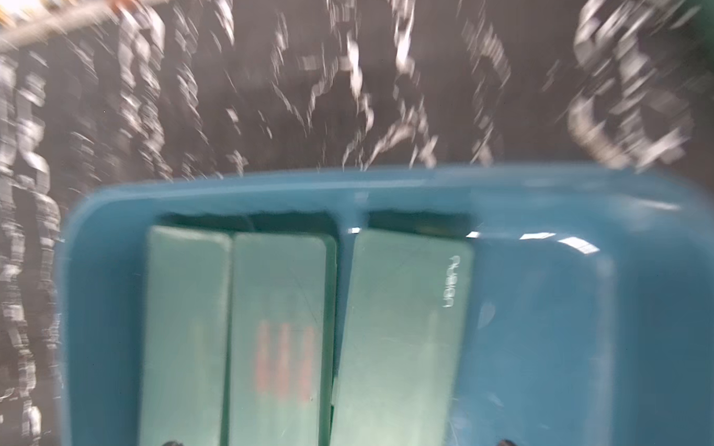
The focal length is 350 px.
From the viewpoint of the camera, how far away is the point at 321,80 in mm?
263

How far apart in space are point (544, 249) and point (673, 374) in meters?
0.080

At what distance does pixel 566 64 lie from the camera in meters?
0.227

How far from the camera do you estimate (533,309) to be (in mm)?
214

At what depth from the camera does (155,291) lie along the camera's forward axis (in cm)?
24.4

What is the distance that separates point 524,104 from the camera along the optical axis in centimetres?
23.1

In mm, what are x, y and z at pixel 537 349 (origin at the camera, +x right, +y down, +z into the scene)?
(108, 72, 211)

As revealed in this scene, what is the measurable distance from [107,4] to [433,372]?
1.263 feet

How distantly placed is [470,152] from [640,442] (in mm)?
176

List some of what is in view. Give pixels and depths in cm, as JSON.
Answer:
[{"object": "blue storage box", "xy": [341, 181], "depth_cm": 17.7}]

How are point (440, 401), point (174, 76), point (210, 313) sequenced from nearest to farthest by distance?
1. point (440, 401)
2. point (210, 313)
3. point (174, 76)

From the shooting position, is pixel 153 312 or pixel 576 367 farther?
pixel 153 312

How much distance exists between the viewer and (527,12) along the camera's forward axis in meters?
0.234

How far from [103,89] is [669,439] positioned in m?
0.449

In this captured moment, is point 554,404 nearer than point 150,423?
Yes

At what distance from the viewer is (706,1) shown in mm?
203

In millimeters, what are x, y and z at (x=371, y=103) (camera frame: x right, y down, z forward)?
(9, -76, 254)

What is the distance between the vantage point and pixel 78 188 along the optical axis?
1.024 ft
